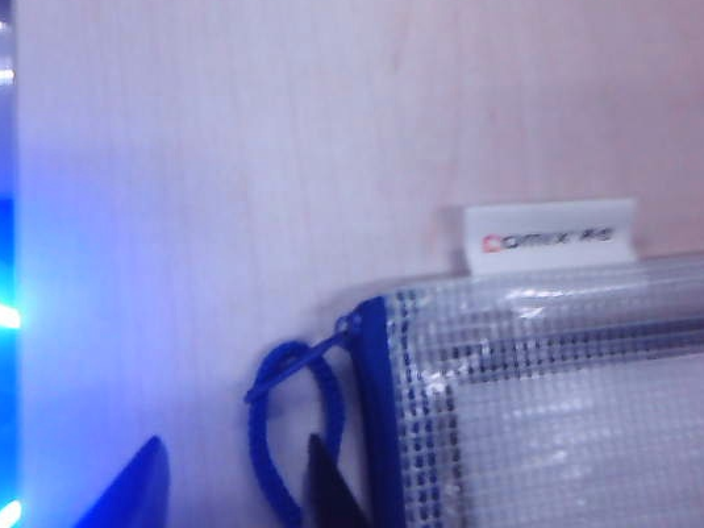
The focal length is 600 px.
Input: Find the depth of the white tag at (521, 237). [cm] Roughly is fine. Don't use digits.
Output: fifteen centimetres
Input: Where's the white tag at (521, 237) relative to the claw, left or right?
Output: right
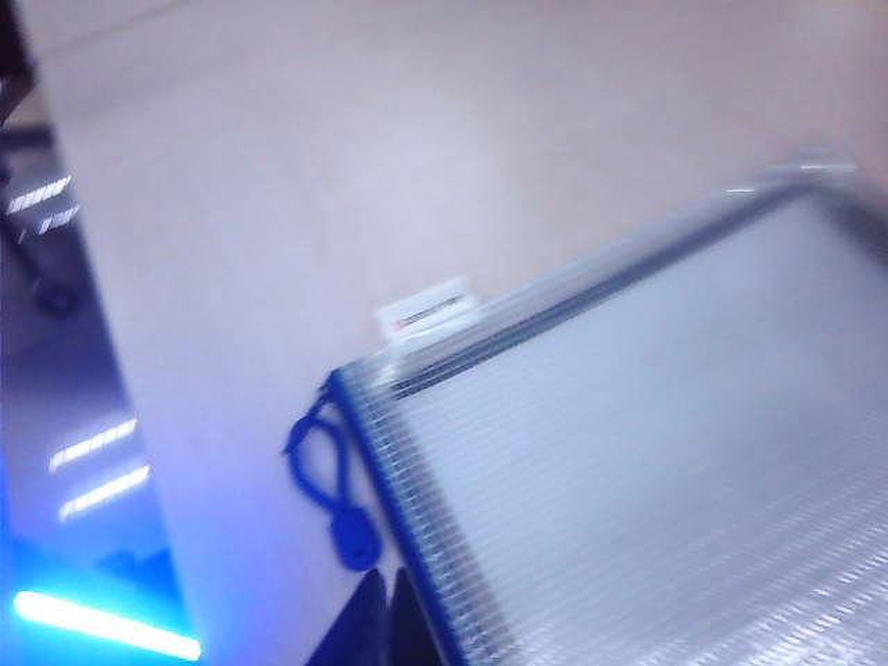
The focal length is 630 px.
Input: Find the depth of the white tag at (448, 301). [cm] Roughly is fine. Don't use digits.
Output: twenty-six centimetres
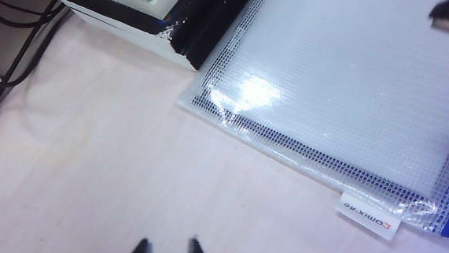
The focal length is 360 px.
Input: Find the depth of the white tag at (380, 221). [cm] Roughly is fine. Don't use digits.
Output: twenty-five centimetres
